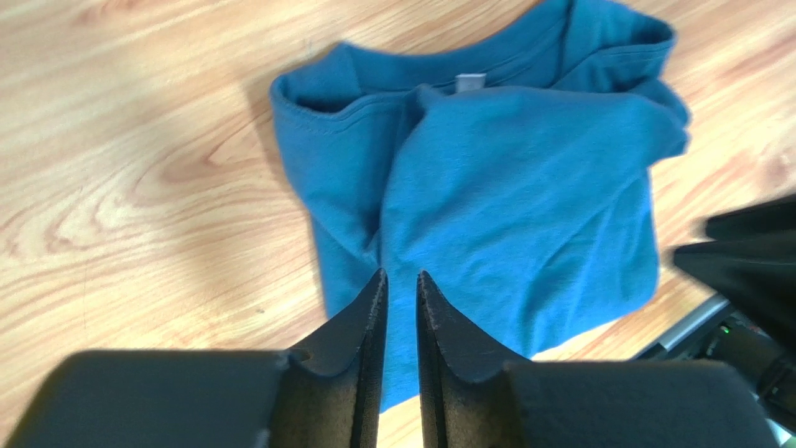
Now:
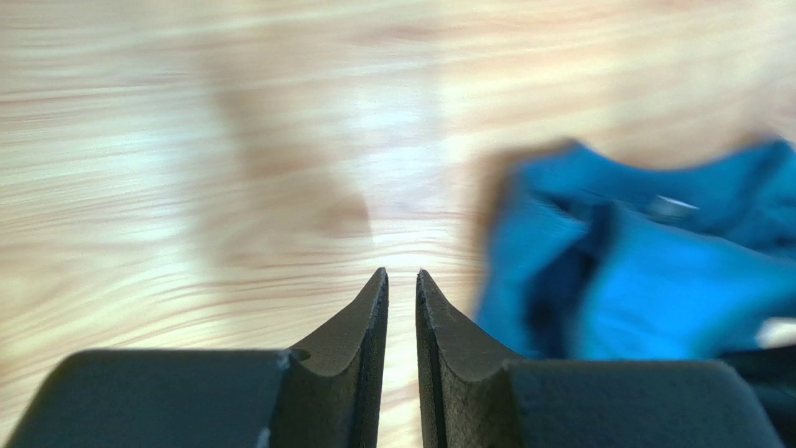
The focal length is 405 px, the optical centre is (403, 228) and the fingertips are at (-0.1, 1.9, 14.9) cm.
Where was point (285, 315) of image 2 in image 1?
[132, 285]
